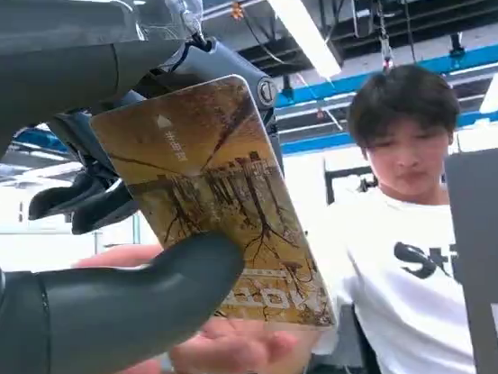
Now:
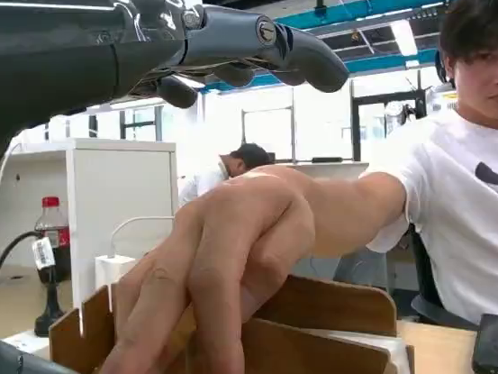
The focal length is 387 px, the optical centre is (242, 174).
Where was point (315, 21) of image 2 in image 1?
[283, 101]
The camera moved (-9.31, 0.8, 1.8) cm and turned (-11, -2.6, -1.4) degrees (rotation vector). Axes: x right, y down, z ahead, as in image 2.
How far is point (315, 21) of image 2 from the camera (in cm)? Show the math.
Match in image 1: (283, 101)
Lens distortion: small
Without the rotation = (283, 101) rotated by (11, 2.6, 1.4) degrees = (307, 21)
Shift in x = 307 − 315 = -8 px, too small to triangulate
Depth ≈ 416.6 cm
